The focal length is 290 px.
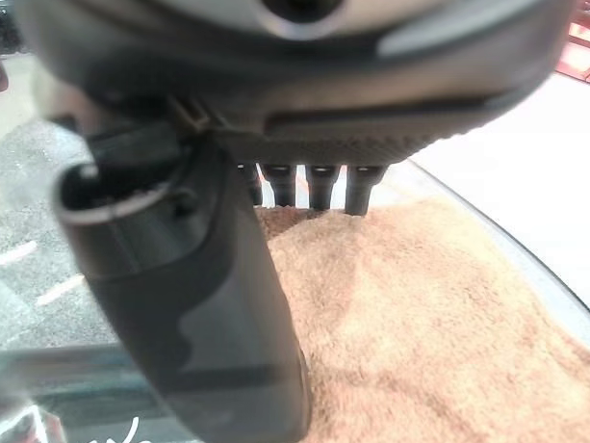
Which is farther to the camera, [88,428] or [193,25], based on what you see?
[88,428]

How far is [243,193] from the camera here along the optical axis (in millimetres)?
71

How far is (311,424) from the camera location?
0.112 metres

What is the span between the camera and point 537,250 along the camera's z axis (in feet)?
0.726

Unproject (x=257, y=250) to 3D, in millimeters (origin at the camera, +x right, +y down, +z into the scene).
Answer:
(-9, 7, 72)

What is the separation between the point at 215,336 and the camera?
66 mm

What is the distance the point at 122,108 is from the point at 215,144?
0.67 inches

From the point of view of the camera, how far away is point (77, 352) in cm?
15.7

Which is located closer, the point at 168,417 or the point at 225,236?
the point at 225,236

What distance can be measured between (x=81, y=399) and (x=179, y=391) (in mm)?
112

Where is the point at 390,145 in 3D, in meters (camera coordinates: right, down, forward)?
(0.025, -0.020, 0.077)

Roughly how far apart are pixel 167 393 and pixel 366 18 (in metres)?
0.090

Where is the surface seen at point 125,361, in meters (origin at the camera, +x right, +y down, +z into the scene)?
(-0.089, 0.074, 0.150)

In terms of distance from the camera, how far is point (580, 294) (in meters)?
0.191

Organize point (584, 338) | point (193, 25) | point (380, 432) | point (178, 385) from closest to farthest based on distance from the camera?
point (193, 25) → point (178, 385) → point (380, 432) → point (584, 338)

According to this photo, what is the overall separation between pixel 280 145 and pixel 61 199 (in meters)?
0.046

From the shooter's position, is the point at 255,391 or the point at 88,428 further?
the point at 88,428

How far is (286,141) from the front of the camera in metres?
0.069

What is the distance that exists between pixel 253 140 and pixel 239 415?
80 millimetres

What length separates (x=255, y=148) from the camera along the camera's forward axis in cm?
7.5

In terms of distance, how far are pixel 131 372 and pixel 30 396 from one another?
46 mm

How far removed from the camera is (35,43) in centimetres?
4.6

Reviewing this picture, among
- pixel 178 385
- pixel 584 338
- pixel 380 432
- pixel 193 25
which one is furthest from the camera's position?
pixel 584 338
